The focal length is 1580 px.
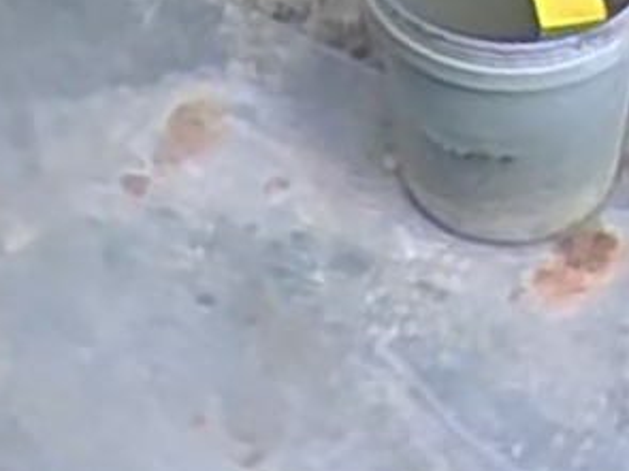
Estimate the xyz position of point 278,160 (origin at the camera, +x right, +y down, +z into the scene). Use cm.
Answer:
(-4.0, -8.4, 178.3)

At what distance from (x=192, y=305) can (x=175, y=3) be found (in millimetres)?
406

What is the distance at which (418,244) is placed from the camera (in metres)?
1.726

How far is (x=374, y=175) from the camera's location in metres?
1.785

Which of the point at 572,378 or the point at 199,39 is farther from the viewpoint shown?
the point at 199,39

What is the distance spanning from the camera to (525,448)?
1584 mm

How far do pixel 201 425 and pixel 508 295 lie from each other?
35.3 cm

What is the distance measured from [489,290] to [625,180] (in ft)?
0.668

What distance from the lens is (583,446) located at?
1581 millimetres

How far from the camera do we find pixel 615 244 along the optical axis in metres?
1.690

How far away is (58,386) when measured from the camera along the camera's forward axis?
5.427 ft

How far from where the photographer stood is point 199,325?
1.697 m

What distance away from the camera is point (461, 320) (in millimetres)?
1673

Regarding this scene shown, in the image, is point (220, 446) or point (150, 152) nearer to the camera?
point (220, 446)

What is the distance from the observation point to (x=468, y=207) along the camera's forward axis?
5.432 feet

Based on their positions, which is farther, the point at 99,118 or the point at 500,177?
the point at 99,118

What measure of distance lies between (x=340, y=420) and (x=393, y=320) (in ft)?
0.429

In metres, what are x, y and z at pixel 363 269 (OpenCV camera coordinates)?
(0.053, 0.037, 1.717)

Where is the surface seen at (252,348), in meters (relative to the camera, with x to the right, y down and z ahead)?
(-0.065, 0.119, 1.671)

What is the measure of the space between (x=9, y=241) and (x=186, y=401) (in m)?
0.272

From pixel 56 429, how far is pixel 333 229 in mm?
369
